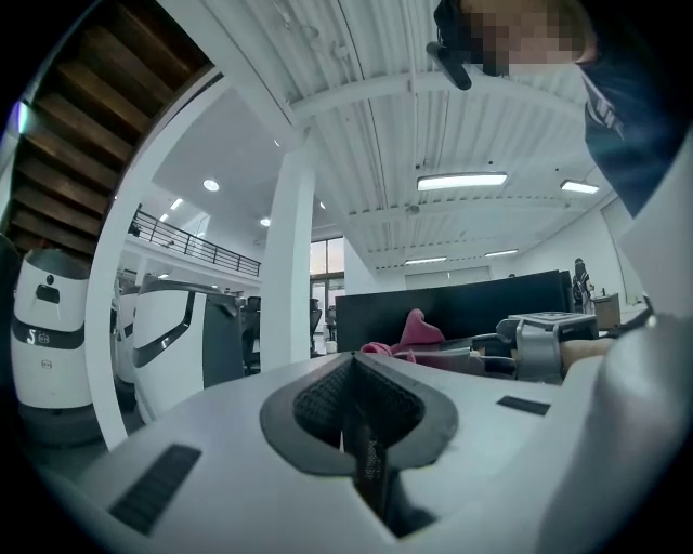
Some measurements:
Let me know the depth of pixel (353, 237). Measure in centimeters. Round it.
I'd say 324 centimeters.
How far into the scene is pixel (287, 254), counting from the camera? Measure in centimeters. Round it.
The depth is 101 centimeters.
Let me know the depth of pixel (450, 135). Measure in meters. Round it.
Approximately 1.32 meters.
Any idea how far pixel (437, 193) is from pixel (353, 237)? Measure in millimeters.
1739 millimeters
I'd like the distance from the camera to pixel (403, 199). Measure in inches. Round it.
About 98 inches.
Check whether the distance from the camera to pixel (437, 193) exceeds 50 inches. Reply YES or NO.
YES
